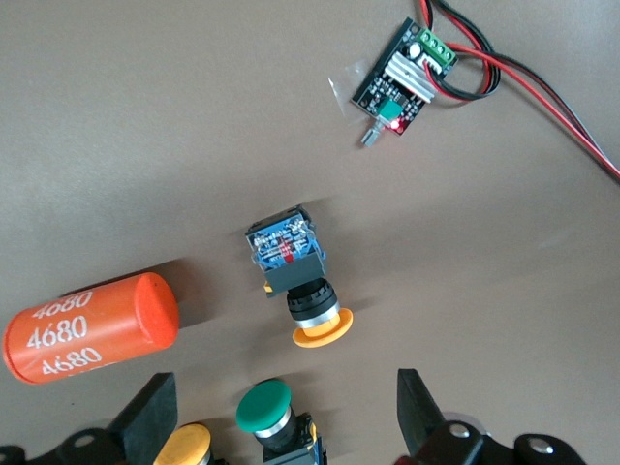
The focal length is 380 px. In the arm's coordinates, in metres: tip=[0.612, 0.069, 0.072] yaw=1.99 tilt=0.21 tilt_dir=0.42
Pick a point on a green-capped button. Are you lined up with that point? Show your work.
Green-capped button: at (263, 406)
Spot straight below the gripper: (295, 316)
Error right in the picture ≈ -0.023 m
Error up in the picture ≈ -0.068 m
Picture right, in the arm's axes = (cos(yaw), sin(yaw)) = (cos(1.99), sin(1.99)) = (-0.407, 0.913)
Picture up, in the arm's axes = (-sin(yaw), cos(yaw)) = (-0.913, -0.407)
Move = error right * picture right + error up * picture up = -0.023 * (-0.407, 0.913) + (-0.068) * (-0.913, -0.407) = (0.071, 0.007) m
New position = tip + move = (0.612, 0.069) + (0.071, 0.007) = (0.683, 0.076) m
Distance to move = sqrt(0.071^2 + 0.007^2) = 0.071 m
Lined up (within 0.02 m)? 0.071 >= 0.02, so no
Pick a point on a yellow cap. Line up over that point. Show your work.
Yellow cap: at (317, 336)
Spot straight below the gripper: (295, 316)
Error right in the picture ≈ 0.013 m
Error up in the picture ≈ -0.013 m
Picture right, in the arm's axes = (cos(yaw), sin(yaw)) = (cos(1.99), sin(1.99)) = (-0.407, 0.913)
Picture up, in the arm's axes = (-sin(yaw), cos(yaw)) = (-0.913, -0.407)
Move = error right * picture right + error up * picture up = 0.013 * (-0.407, 0.913) + (-0.013) * (-0.913, -0.407) = (0.007, 0.017) m
New position = tip + move = (0.612, 0.069) + (0.007, 0.017) = (0.619, 0.086) m
Distance to move = sqrt(0.007^2 + 0.017^2) = 0.018 m
Lined up to begin with (within 0.02 m)? 0.018 < 0.02, so yes
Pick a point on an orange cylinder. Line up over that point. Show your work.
Orange cylinder: at (100, 326)
Spot straight below the gripper: (295, 316)
Error right in the picture ≈ -0.105 m
Error up in the picture ≈ 0.003 m
Picture right, in the arm's axes = (cos(yaw), sin(yaw)) = (cos(1.99), sin(1.99)) = (-0.407, 0.913)
Picture up, in the arm's axes = (-sin(yaw), cos(yaw)) = (-0.913, -0.407)
Move = error right * picture right + error up * picture up = -0.105 * (-0.407, 0.913) + 0.003 * (-0.913, -0.407) = (0.040, -0.097) m
New position = tip + move = (0.612, 0.069) + (0.040, -0.097) = (0.652, -0.028) m
Distance to move = sqrt(0.040^2 + (-0.097)^2) = 0.105 m
Lined up to begin with (within 0.02 m)? 0.105 >= 0.02, so no
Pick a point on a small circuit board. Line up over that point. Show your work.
Small circuit board: at (394, 91)
Spot straight below the gripper: (295, 316)
Error right in the picture ≈ 0.058 m
Error up in the picture ≈ 0.122 m
Picture right, in the arm's axes = (cos(yaw), sin(yaw)) = (cos(1.99), sin(1.99)) = (-0.407, 0.913)
Picture up, in the arm's axes = (-sin(yaw), cos(yaw)) = (-0.913, -0.407)
Move = error right * picture right + error up * picture up = 0.058 * (-0.407, 0.913) + 0.122 * (-0.913, -0.407) = (-0.135, 0.003) m
New position = tip + move = (0.612, 0.069) + (-0.135, 0.003) = (0.477, 0.072) m
Distance to move = sqrt((-0.135)^2 + 0.003^2) = 0.135 m
Lined up to begin with (within 0.02 m)? 0.135 >= 0.02, so no
